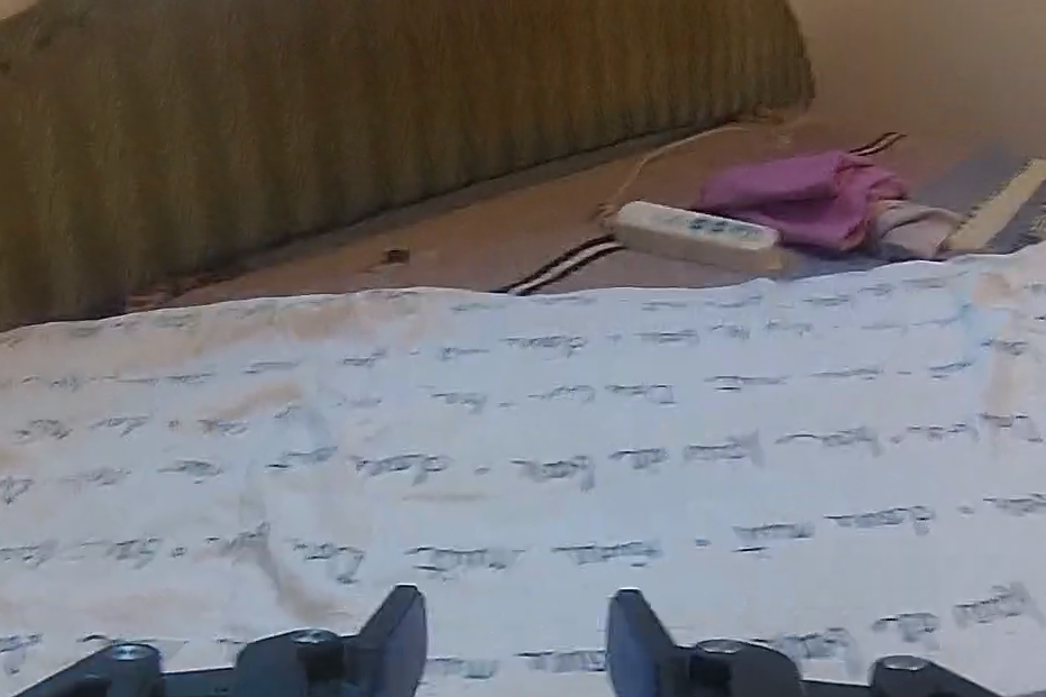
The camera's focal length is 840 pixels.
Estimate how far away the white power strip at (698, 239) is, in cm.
86.2
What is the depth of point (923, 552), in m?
0.32
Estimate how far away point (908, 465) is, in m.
0.38
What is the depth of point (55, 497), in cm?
38.9
